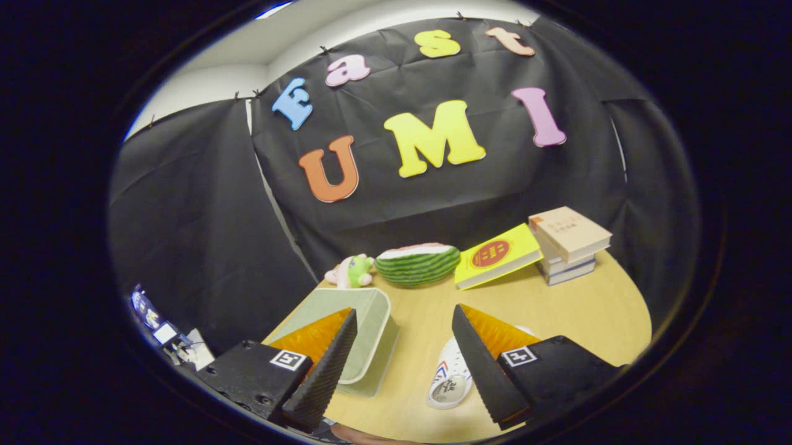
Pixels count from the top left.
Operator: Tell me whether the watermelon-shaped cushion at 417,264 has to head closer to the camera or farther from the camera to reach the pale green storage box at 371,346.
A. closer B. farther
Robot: A
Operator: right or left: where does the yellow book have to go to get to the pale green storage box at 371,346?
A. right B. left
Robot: B
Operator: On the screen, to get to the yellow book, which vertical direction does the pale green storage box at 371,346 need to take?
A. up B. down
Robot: A
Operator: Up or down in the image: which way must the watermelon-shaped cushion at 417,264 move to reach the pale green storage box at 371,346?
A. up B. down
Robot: B
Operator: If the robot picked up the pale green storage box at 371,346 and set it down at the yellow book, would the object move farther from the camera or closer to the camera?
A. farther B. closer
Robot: A
